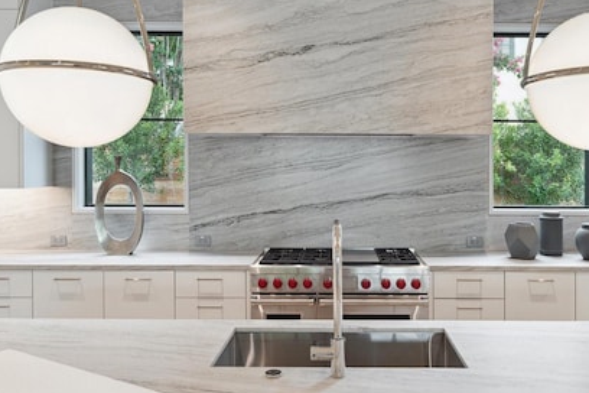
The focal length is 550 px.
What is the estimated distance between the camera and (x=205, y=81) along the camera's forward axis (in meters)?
3.14

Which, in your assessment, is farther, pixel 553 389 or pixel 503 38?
pixel 503 38

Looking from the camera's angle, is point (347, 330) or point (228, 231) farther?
point (228, 231)

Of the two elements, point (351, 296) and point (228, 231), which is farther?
point (228, 231)

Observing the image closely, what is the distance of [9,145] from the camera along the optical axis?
3.40 metres

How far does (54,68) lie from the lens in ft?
3.80

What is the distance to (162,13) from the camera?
367 centimetres

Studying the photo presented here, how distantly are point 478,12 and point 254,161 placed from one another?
5.40ft

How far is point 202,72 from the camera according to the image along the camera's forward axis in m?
3.14

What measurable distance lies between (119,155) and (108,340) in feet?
7.21

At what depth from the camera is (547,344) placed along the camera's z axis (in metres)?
1.63

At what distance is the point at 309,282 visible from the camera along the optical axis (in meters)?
2.92

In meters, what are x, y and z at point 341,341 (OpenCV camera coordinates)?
(0.12, 0.38, 1.45)

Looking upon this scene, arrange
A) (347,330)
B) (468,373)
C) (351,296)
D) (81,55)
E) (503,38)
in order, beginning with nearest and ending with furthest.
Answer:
(81,55)
(468,373)
(347,330)
(351,296)
(503,38)

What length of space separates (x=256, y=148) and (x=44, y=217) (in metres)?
1.47

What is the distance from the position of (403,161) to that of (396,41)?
32.4 inches

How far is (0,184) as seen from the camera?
3407 mm

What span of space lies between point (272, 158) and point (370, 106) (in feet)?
2.69

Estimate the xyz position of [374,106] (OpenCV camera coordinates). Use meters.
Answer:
(0.46, -0.51, 3.08)

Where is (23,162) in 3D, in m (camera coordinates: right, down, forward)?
(-1.60, -0.20, 3.40)

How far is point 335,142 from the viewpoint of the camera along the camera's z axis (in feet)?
11.7

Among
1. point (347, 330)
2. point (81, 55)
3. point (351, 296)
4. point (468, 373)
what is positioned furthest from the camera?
point (351, 296)

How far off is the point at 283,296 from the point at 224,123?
102 centimetres
